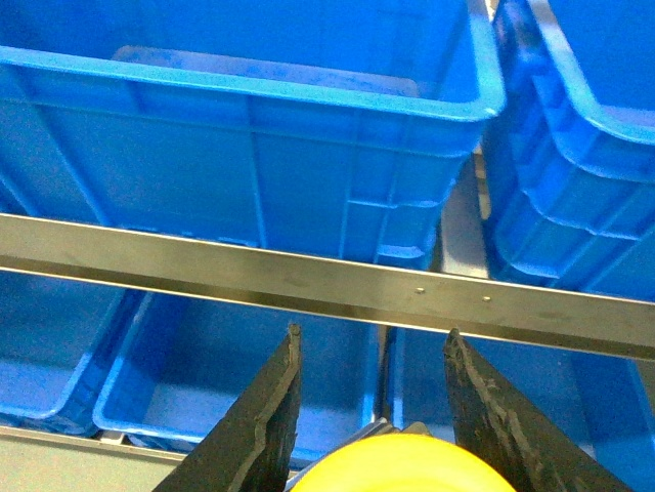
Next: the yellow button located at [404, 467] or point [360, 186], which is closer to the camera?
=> yellow button located at [404, 467]
